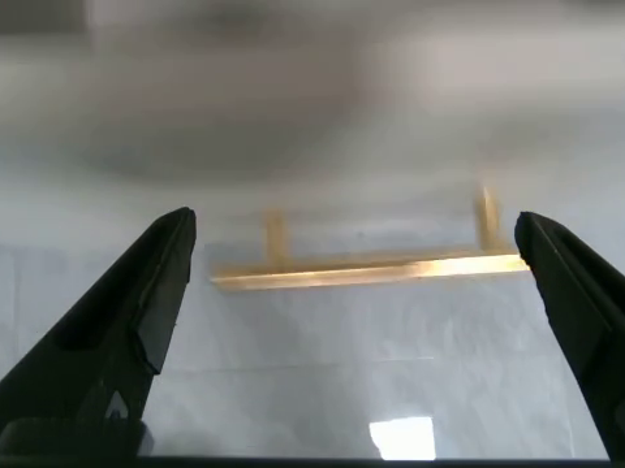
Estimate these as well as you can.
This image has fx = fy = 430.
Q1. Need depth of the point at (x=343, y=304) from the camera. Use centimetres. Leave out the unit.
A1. 63.6

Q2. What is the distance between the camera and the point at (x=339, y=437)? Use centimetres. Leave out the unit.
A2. 60.8

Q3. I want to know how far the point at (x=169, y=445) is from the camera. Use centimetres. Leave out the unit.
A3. 63.5

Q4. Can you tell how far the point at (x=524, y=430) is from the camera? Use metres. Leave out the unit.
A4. 0.588

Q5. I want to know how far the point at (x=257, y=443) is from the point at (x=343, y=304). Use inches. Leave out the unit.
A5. 9.4

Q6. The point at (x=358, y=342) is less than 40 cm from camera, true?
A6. No.

